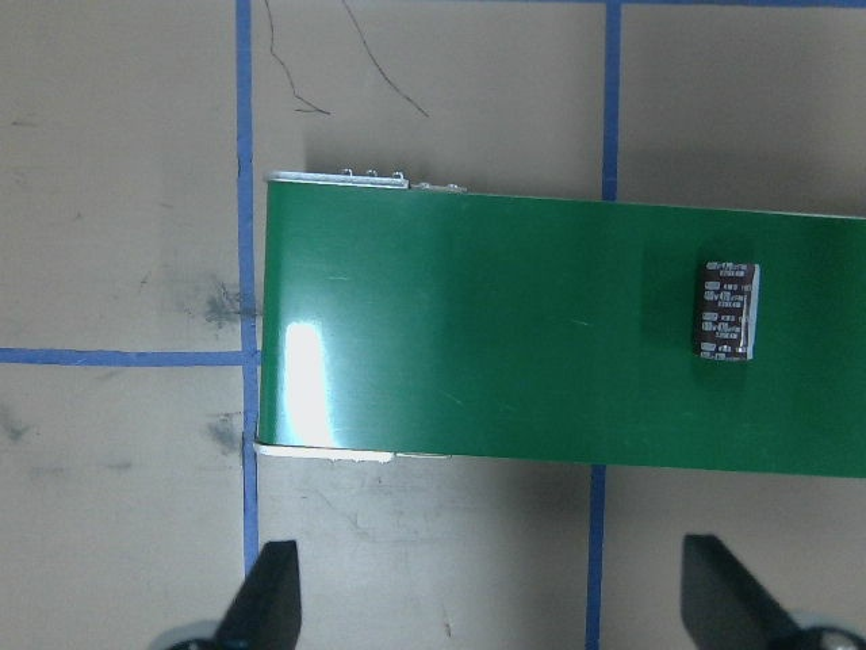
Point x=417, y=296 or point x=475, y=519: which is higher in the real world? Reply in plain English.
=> It's point x=417, y=296.
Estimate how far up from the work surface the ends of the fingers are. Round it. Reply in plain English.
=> The drop is 0.27 m.
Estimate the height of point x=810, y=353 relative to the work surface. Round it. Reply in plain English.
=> It's 0.07 m up.
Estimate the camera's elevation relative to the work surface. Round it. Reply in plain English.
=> The camera is at 0.43 m.
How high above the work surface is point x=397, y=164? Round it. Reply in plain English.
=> It's 0.00 m up.
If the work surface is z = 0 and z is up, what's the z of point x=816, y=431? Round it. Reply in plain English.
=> It's 0.07 m up.
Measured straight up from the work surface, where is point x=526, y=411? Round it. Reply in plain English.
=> It's 0.07 m up.
